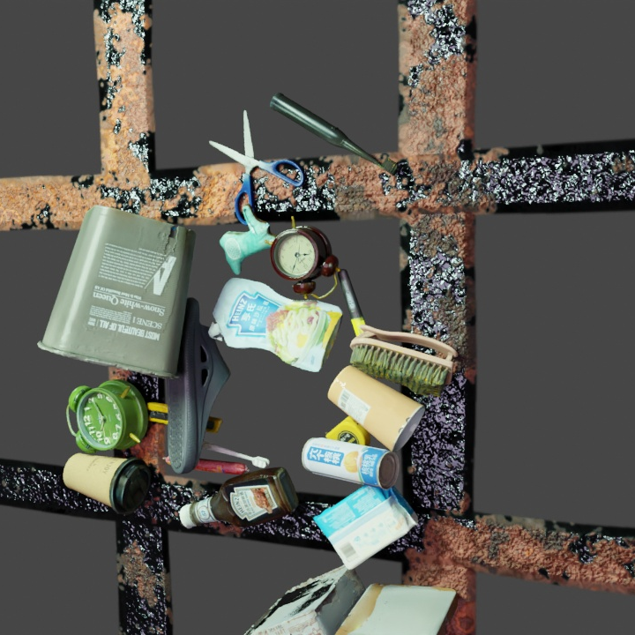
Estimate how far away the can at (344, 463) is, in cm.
113.8
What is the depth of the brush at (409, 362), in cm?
112.2
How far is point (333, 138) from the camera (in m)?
1.137
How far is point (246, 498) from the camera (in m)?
1.240
